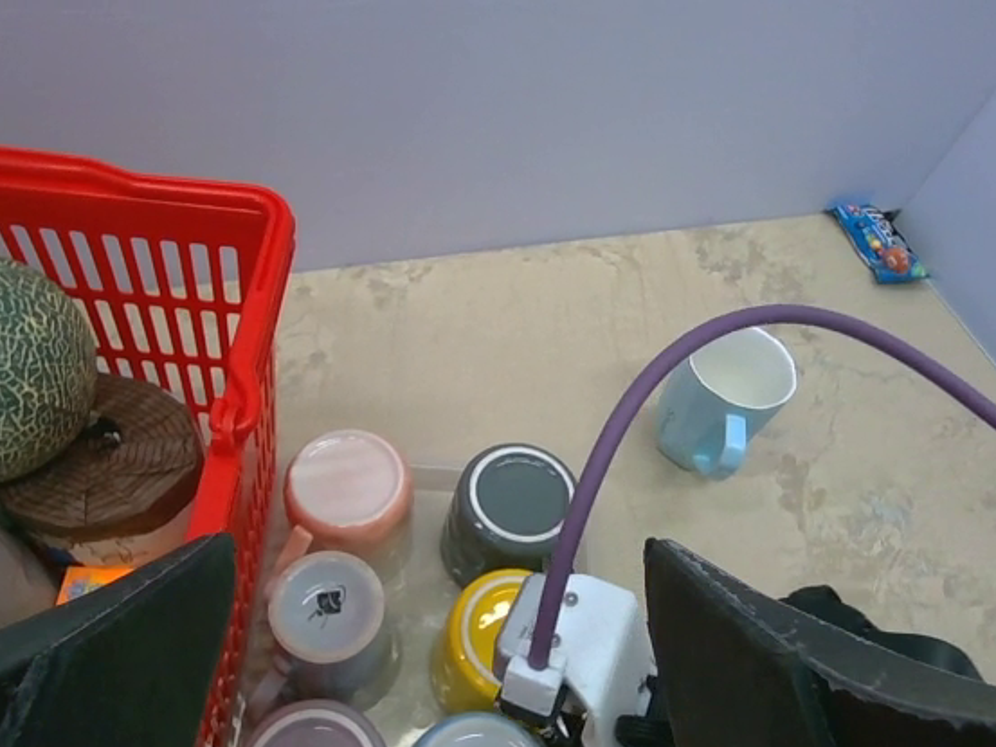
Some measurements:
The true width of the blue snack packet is 5.0 cm.
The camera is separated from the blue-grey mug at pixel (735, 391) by 54.6 cm.
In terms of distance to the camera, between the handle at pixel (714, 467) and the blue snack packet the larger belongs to the blue snack packet.
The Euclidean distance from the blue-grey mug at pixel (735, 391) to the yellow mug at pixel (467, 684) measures 30.7 cm.
